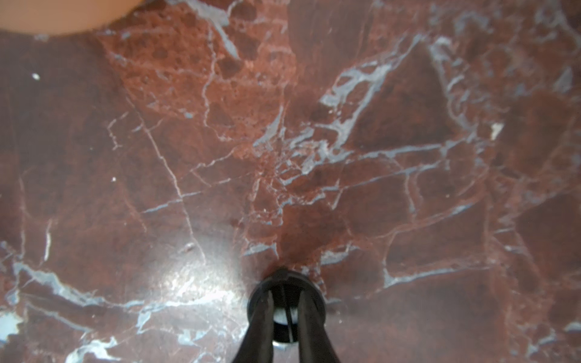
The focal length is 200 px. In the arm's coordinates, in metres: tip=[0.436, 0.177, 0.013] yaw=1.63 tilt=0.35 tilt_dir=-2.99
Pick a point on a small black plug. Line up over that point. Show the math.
Small black plug: pixel (284, 282)
Going straight down, the gripper lands at: (285, 299)
Error right in the image ≈ -0.001 m
Error up in the image ≈ 0.008 m
Image right, in the arm's axes = (cos(yaw), sin(yaw)) = (cos(1.63), sin(1.63)) = (-0.059, 0.998)
Image up, in the arm's axes = (-sin(yaw), cos(yaw)) = (-0.998, -0.059)
Move = error right × image right + error up × image up = -0.001 × (-0.059, 0.998) + 0.008 × (-0.998, -0.059) = (-0.008, -0.001) m
New position = tip + move = (0.436, 0.177) + (-0.008, -0.001) = (0.428, 0.176) m
Distance to move = √((-0.008)² + (-0.001)²) = 0.008 m
Lined up before the move (within 0.02 m)? 0.008 < 0.02, so yes
